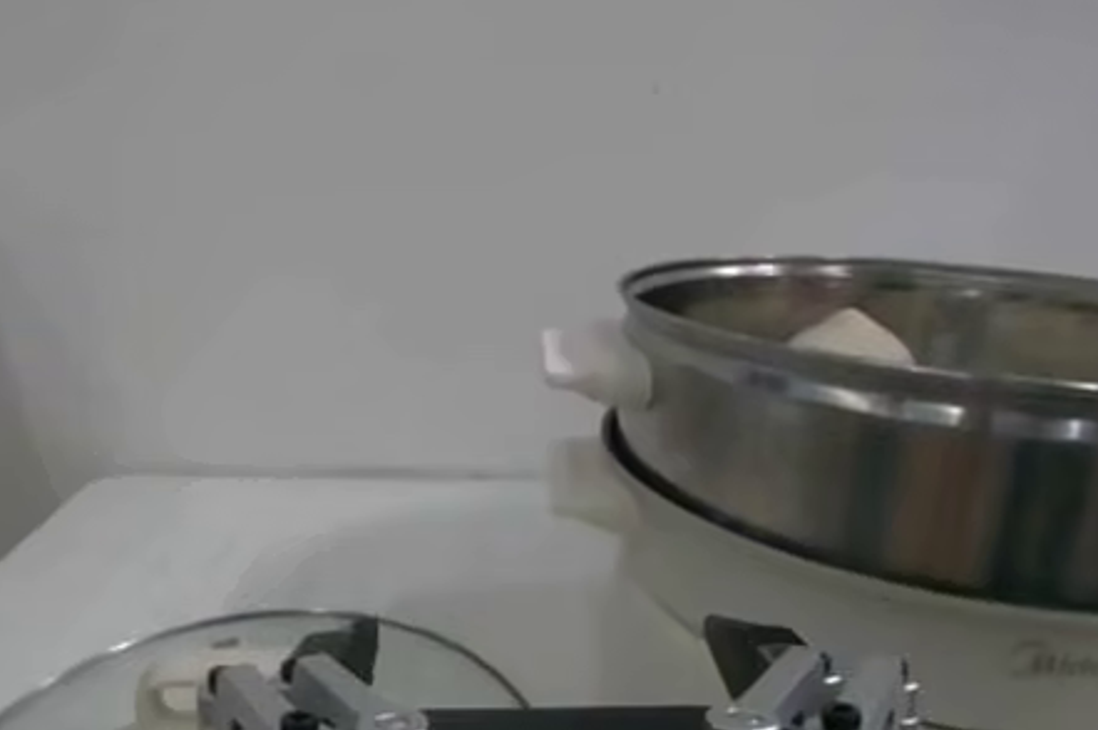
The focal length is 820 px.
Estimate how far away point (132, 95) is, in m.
0.618
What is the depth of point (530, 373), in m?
0.698
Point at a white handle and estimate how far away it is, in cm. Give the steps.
Pixel: (597, 366)
Edge pixels: (545, 365), (647, 365)
Size in the image = 647 - 545 = 102 px
True size ~ 4.4 cm
Depth = focal length * true size / size in the image = 820 * 4.4 / 102 = 35.4 cm
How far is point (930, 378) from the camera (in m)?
0.249
